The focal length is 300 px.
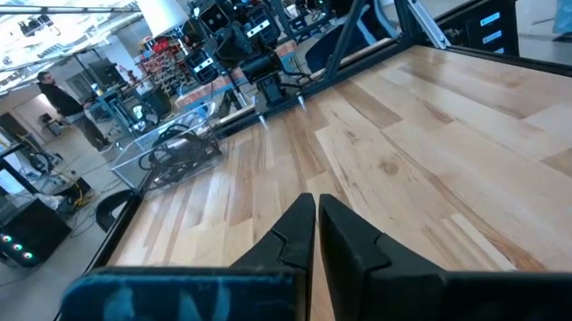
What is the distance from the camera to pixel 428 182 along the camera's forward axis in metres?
0.325

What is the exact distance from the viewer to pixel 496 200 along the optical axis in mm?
269

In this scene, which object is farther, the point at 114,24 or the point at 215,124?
the point at 114,24

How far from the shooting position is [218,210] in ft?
1.572

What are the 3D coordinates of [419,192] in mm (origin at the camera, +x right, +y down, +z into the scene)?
(144, 34, 320)

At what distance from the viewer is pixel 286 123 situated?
0.649 metres

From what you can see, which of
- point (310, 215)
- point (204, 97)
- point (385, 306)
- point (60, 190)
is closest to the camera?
point (385, 306)

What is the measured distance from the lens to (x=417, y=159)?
1.194ft

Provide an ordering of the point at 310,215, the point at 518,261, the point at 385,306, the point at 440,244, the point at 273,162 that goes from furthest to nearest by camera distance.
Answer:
the point at 273,162
the point at 440,244
the point at 518,261
the point at 310,215
the point at 385,306

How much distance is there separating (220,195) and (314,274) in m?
0.266

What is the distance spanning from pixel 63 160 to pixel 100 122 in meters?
0.637

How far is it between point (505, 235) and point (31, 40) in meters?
4.826

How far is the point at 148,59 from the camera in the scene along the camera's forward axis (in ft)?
12.415

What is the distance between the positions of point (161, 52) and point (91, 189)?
1911 mm

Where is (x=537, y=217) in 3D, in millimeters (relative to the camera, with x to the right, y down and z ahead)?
(207, 47, 239)

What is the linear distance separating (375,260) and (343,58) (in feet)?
2.527

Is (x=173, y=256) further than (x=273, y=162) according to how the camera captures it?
No

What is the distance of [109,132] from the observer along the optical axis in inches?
153.92

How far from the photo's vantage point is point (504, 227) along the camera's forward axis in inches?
9.62

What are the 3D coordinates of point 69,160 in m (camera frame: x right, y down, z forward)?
(-2.733, 0.005, 3.752)

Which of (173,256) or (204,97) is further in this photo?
(204,97)

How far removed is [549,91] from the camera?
35.4 cm

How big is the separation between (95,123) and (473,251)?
14.744ft
